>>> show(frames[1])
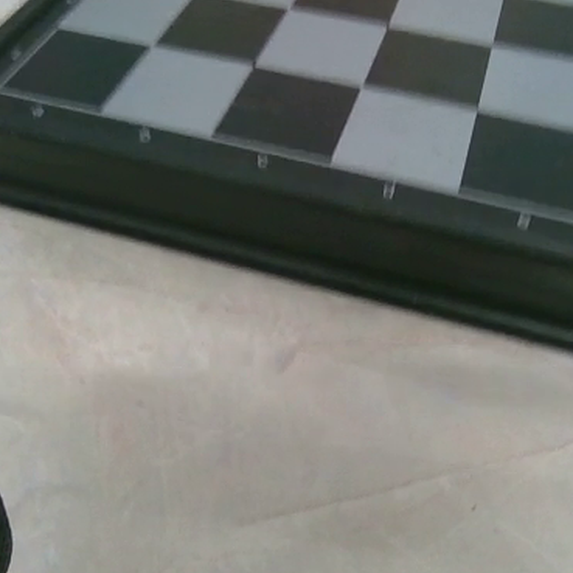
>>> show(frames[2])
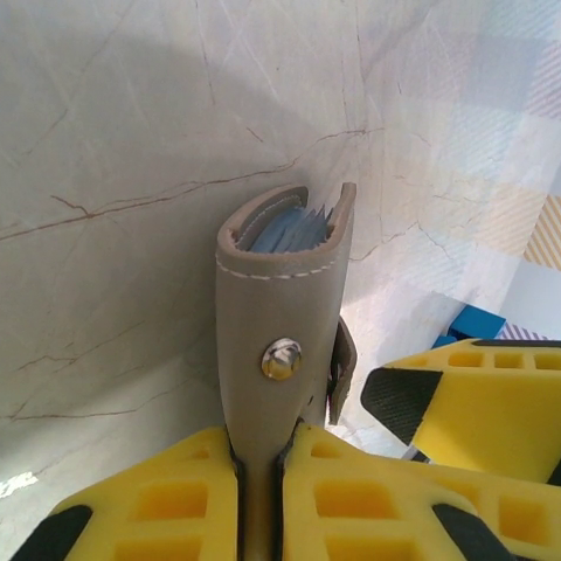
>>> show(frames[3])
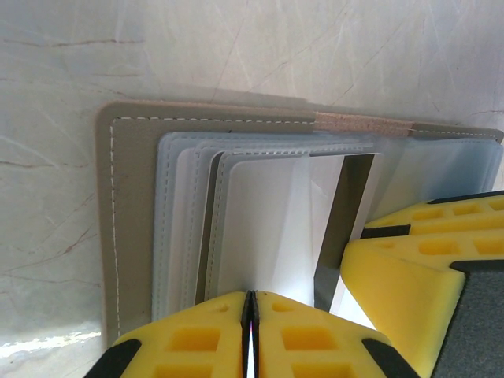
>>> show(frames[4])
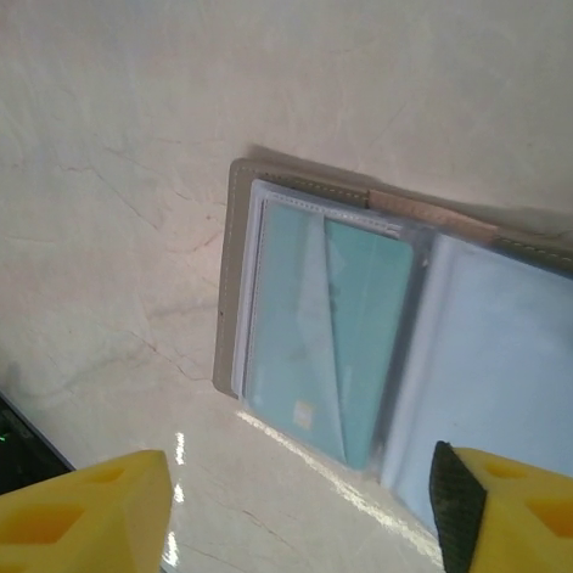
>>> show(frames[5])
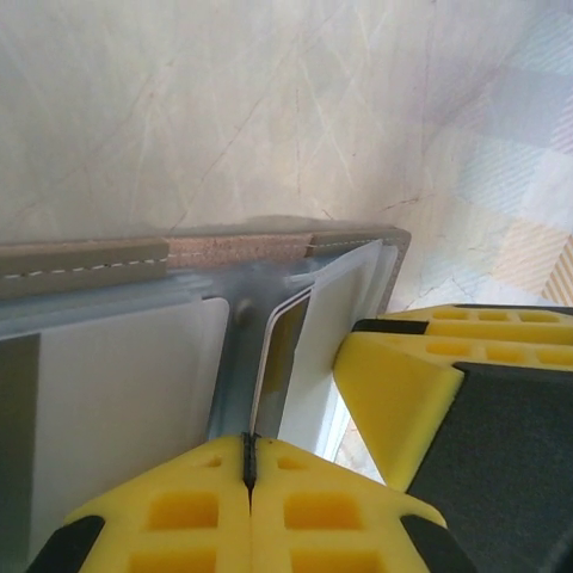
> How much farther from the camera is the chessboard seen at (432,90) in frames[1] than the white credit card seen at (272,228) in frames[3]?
115 mm
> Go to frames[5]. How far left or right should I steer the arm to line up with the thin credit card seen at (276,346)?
5 mm right
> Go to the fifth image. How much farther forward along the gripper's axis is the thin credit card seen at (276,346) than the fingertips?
13 mm
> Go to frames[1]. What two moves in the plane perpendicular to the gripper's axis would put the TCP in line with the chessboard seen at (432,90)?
45 mm right, 43 mm up
